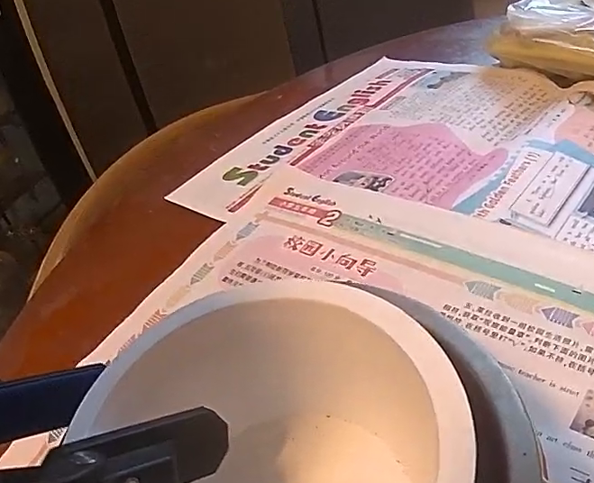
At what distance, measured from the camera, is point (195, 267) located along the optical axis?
1.083ft

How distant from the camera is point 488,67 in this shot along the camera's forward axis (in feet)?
1.517

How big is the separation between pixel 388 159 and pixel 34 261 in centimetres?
149.9

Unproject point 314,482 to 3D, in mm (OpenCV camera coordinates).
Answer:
(3, 69, 150)

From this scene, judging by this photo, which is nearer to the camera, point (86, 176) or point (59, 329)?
point (59, 329)

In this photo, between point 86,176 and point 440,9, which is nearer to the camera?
point 440,9

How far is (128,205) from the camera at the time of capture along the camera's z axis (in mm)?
429

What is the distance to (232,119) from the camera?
50.6 cm

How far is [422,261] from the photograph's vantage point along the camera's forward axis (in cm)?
27.8

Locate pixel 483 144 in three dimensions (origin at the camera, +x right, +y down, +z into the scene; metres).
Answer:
(0.121, -0.068, 0.353)

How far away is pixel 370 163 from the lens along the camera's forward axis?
0.368 meters

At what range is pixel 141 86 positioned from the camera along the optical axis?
1.168 metres

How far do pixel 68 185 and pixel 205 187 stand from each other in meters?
1.488

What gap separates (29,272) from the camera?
4.875 feet

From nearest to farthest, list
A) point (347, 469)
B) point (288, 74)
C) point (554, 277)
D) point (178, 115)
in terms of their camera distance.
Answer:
point (347, 469) < point (554, 277) < point (288, 74) < point (178, 115)

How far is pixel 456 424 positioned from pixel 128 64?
1.207 m

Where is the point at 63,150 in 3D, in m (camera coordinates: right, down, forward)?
(-0.740, -0.312, 1.622)

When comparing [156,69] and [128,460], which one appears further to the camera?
[156,69]

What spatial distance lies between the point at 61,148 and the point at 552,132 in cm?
158.3

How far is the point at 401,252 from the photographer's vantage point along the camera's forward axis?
0.287 m

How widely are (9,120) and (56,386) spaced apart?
1.710 meters

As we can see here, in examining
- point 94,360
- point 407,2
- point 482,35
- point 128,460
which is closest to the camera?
point 128,460

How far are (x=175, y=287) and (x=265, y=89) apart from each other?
682mm
